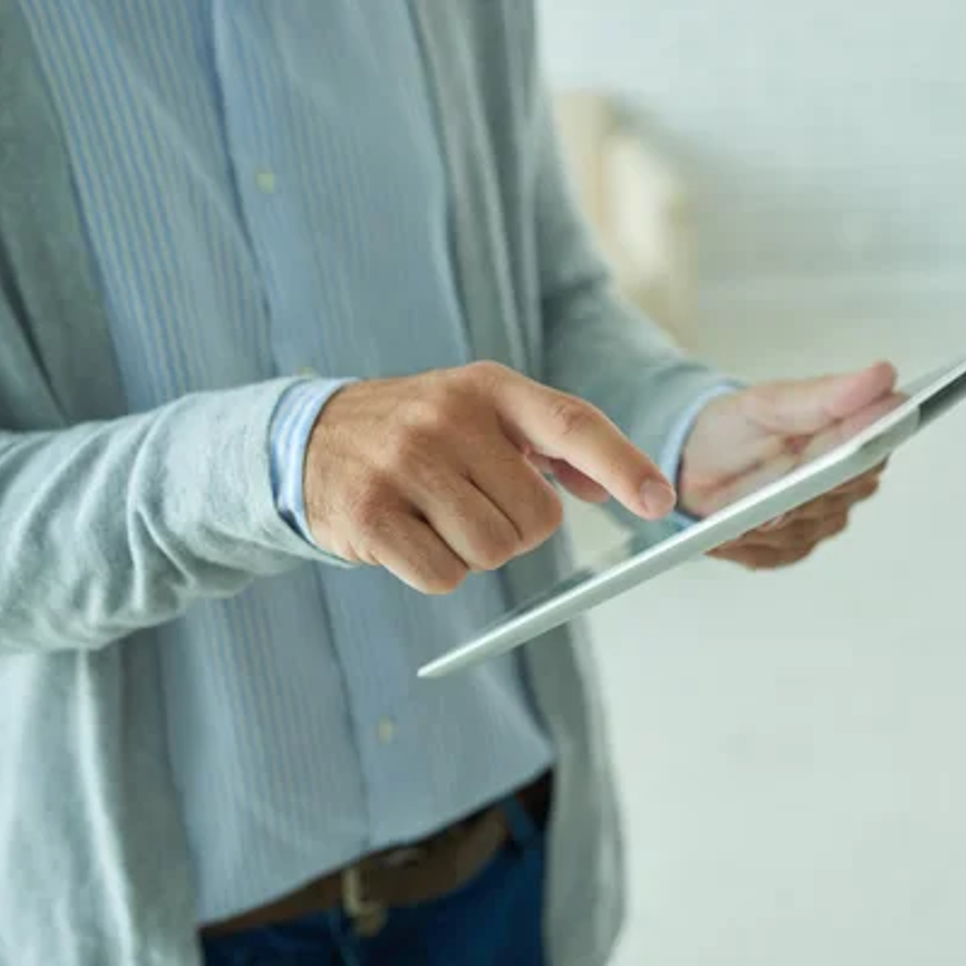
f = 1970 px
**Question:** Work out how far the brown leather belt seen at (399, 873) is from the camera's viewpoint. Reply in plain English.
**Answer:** The brown leather belt seen at (399, 873) appears at a camera distance of 80.5 centimetres.

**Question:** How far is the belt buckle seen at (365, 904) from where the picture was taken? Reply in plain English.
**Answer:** The distance between the lens and the belt buckle seen at (365, 904) is 79.4 centimetres.

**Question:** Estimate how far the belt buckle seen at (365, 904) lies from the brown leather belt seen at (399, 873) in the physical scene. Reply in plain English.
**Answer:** The Euclidean distance from the brown leather belt seen at (399, 873) to the belt buckle seen at (365, 904) measures 1.9 centimetres.

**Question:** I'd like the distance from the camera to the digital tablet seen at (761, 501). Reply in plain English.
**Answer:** Looking through the camera, the digital tablet seen at (761, 501) is about 53.6 centimetres away.

